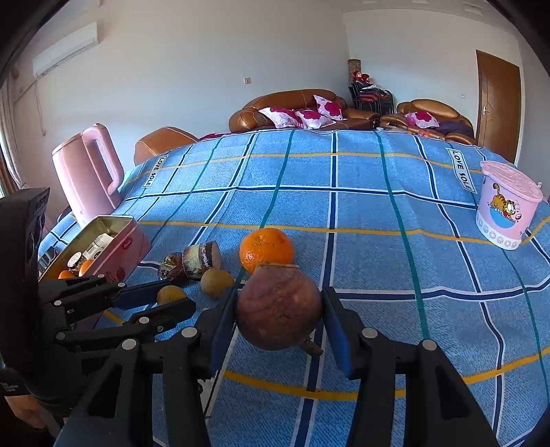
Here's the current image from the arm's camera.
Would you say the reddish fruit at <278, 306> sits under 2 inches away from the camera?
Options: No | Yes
No
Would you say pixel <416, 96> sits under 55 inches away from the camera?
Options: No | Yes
No
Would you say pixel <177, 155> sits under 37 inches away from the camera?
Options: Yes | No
Yes
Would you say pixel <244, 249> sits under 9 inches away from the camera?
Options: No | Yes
Yes
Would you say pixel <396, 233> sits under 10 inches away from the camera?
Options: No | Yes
Yes
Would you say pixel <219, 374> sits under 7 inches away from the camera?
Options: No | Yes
Yes
